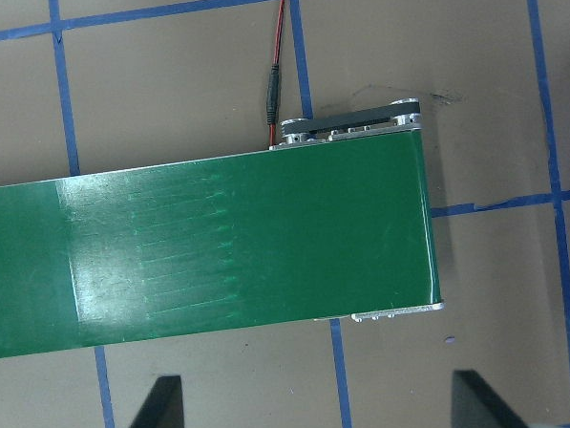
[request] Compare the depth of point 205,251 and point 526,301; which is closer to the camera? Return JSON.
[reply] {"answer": "point 205,251"}
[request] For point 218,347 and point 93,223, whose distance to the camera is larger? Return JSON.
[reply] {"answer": "point 218,347"}
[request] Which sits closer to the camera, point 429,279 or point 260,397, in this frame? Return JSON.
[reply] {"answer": "point 429,279"}
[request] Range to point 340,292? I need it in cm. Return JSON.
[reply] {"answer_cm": 37.6}
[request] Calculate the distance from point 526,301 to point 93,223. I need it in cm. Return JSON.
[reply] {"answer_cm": 41.9}
